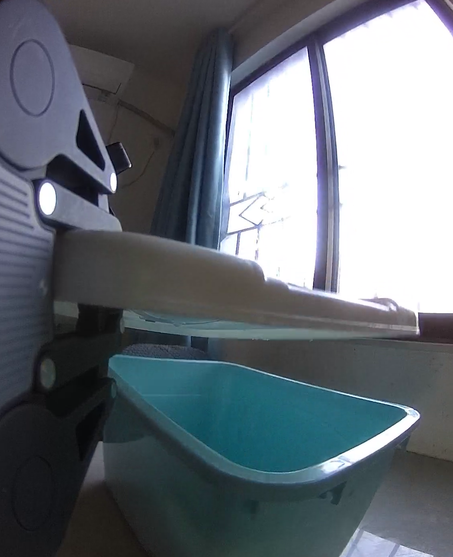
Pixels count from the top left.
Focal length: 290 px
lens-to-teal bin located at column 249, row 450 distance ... 346 mm
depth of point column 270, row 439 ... 331 mm
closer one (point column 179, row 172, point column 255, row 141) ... point column 179, row 172
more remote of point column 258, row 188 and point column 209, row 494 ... point column 258, row 188
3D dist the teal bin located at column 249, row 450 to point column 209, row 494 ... 273 mm
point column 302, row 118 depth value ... 1224 mm
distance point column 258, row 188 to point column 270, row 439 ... 1280 mm
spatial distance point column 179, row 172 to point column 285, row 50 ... 812 mm
